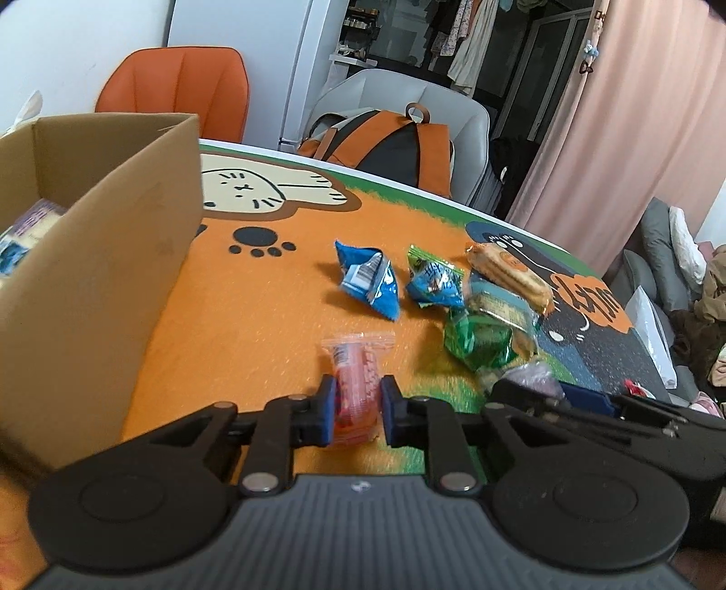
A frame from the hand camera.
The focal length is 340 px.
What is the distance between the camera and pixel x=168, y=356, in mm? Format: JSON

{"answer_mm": 157}

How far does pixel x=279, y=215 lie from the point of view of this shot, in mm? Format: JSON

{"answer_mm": 295}

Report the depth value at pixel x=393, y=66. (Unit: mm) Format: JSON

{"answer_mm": 2464}

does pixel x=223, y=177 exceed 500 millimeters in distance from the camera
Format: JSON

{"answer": false}

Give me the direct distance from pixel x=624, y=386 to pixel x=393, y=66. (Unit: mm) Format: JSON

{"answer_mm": 3110}

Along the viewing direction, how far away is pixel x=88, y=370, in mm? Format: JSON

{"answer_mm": 81}

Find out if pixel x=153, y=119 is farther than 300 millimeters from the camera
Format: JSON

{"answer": false}

